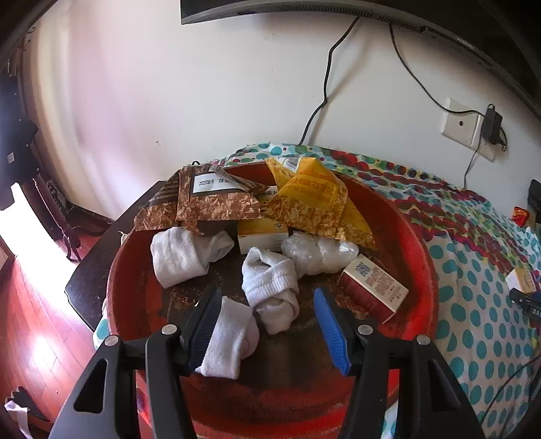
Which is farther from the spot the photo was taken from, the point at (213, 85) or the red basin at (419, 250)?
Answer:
The more distant is the point at (213, 85).
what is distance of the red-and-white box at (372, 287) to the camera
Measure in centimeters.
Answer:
It's 15.7cm away.
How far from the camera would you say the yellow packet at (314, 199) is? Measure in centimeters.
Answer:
Estimated at 17.5cm.
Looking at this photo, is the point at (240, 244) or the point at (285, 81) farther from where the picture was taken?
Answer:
The point at (285, 81) is more distant.
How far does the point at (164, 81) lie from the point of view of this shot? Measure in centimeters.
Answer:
Roughly 38.8cm from the viewpoint.
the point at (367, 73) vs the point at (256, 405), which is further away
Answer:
The point at (367, 73) is more distant.
